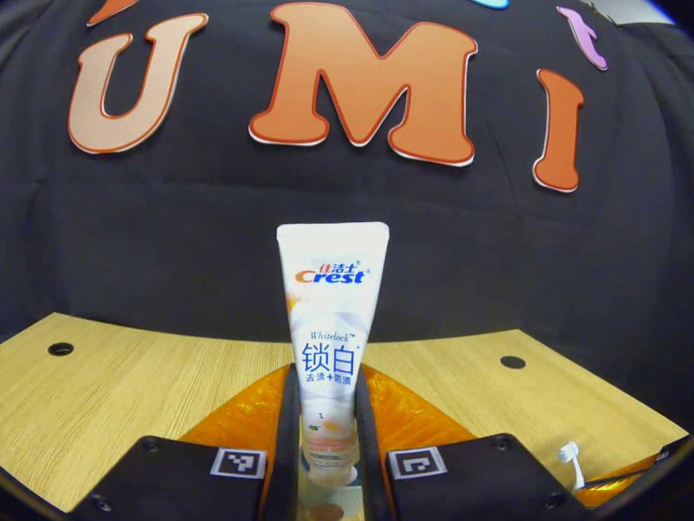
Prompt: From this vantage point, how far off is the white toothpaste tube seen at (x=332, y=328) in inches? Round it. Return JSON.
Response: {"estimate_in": 4}

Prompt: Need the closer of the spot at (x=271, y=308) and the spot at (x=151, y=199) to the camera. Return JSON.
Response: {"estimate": "spot at (x=151, y=199)"}

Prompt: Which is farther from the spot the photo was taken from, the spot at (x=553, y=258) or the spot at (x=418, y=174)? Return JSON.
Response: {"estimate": "spot at (x=553, y=258)"}

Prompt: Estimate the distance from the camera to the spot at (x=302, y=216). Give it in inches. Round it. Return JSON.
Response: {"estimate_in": 19}

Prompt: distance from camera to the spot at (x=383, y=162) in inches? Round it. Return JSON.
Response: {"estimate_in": 18}

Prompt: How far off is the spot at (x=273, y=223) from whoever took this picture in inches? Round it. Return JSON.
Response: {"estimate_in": 19}

